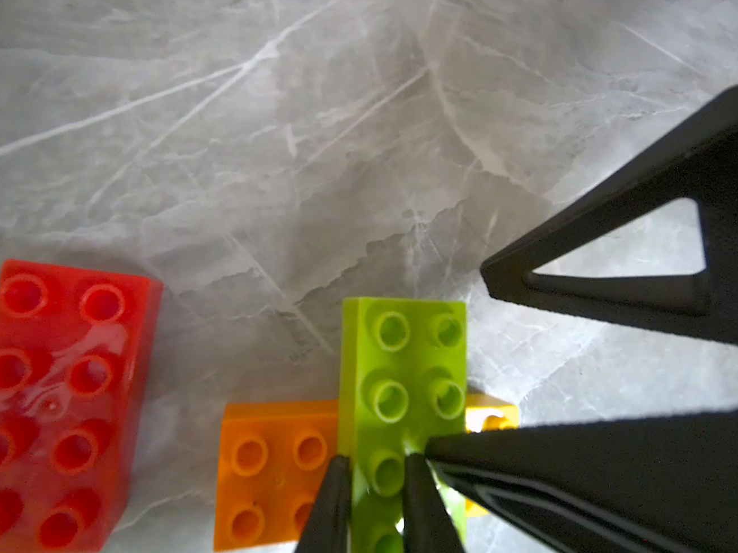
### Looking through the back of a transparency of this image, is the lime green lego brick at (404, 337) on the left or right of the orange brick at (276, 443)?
Left

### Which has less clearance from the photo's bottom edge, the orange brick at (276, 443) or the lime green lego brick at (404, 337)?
The orange brick

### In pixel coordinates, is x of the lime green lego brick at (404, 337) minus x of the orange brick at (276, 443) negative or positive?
Positive

